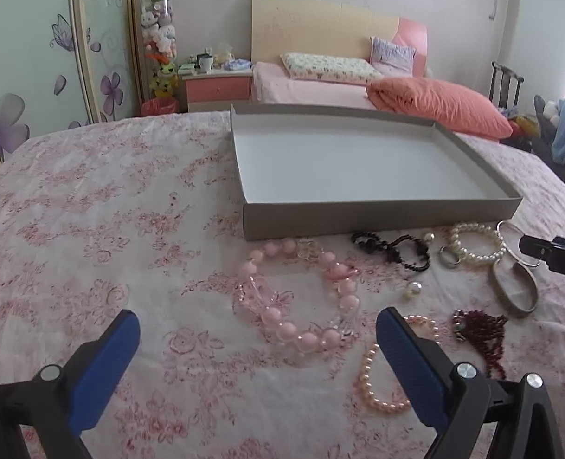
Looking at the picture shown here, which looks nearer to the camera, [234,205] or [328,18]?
[234,205]

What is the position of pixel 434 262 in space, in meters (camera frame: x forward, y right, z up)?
(0.214, 0.128, -0.027)

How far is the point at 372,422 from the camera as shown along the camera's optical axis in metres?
0.12

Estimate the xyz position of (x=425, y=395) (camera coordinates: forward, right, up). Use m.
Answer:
(0.068, 0.044, -0.049)

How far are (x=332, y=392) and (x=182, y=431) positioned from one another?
0.08 m

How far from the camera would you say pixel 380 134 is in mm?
383

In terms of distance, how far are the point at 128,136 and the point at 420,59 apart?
2.53 meters

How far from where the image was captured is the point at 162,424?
0.370 feet

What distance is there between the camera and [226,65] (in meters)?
1.74

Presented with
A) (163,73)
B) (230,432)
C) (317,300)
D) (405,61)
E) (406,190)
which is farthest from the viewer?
(405,61)

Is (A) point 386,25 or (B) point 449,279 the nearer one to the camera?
(B) point 449,279

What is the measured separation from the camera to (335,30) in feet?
5.79

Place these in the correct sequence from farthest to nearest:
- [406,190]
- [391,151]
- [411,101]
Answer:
[411,101] → [391,151] → [406,190]

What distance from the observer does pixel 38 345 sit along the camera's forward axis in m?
0.12

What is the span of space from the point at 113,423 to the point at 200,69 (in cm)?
202.3

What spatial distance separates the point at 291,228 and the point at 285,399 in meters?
0.12

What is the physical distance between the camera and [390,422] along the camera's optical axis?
12.4 centimetres

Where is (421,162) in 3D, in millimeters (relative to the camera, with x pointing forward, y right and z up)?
(337, 185, 88)

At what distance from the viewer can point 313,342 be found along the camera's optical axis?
150 mm

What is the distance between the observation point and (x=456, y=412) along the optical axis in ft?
0.16

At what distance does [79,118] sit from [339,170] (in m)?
1.39

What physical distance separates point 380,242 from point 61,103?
1359mm
